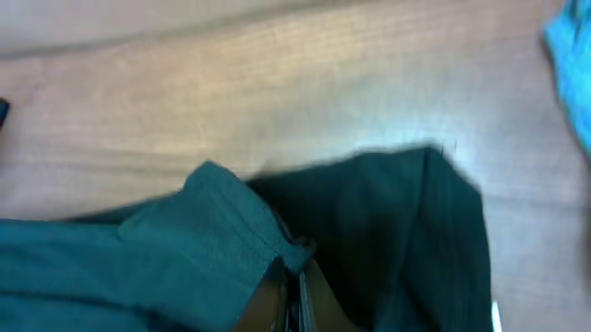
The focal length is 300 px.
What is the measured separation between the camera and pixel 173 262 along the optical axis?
28.9 centimetres

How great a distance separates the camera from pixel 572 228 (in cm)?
18.4

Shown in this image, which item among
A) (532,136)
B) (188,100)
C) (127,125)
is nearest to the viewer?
(532,136)

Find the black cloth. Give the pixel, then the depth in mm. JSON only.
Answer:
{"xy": [397, 241], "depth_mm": 215}

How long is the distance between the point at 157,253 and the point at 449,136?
0.282 meters

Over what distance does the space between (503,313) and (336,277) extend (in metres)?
0.110

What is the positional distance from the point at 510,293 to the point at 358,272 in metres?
0.096

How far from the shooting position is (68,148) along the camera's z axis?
1.298 ft

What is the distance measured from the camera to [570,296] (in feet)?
0.591

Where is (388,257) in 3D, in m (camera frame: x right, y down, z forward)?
(0.069, 0.067, 0.215)

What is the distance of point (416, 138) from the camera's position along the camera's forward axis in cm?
22.7

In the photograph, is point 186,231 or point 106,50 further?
point 106,50

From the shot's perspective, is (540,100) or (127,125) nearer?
(540,100)

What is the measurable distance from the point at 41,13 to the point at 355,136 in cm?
36.5

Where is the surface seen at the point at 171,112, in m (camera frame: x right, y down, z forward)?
(-0.135, -0.059, 0.332)

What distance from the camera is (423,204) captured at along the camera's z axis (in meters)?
0.216

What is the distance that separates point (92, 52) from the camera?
40.7 cm

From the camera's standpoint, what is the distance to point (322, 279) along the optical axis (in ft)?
0.250
